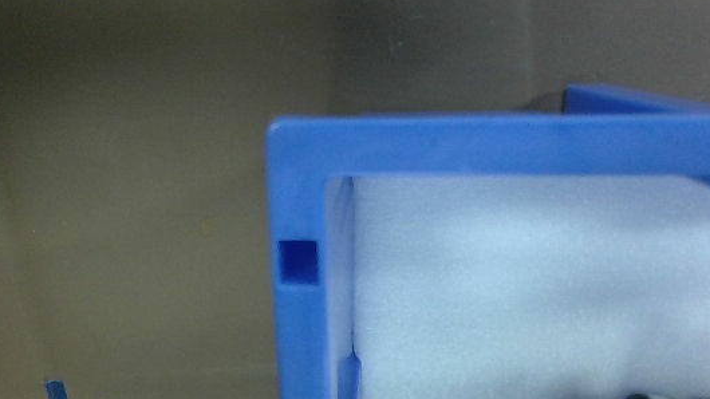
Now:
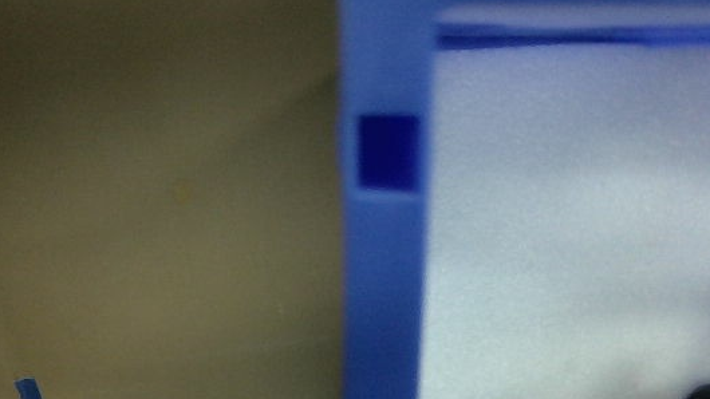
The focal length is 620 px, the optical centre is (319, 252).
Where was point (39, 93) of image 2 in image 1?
[87, 135]
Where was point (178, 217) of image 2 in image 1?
[203, 250]
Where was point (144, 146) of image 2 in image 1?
[176, 187]
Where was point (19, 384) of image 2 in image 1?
[48, 386]
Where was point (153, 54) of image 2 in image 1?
[190, 110]
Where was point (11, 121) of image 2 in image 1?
[60, 158]
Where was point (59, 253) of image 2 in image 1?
[94, 274]
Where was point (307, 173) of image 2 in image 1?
hidden
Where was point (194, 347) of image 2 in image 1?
[209, 362]
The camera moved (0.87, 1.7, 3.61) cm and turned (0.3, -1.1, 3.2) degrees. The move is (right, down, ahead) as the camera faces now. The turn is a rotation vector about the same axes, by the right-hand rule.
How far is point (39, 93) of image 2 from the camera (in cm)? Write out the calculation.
Match in image 1: (87, 135)
Lens distortion: small
Corrected for the turn = (87, 135) rotated by (-0.3, 1.1, -3.2) degrees = (95, 152)
Disparity in y = 152 - 93 = 59 px
Pixels from centre = 152 - 252 = -100 px
Depth = (focal length * move down - pixels from centre * move ahead) / disparity = (620 * 1.7 - (-100) * 3.61) / 59 = (1054 - (-361)) / 59 = 1415 / 59 = 24.0 cm
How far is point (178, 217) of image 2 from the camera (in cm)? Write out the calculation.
Match in image 1: (203, 250)
Lens distortion: small
Corrected for the turn = (203, 250) rotated by (-0.3, 1.1, -3.2) degrees = (215, 259)
Disparity in y = 259 - 217 = 42 px
Pixels from centre = 259 - 252 = 7 px
Depth = (focal length * move down - pixels from centre * move ahead) / disparity = (620 * 1.7 - 7 * 3.61) / 42 = (1054 - 25.27) / 42 = 1028.73 / 42 = 24.5 cm
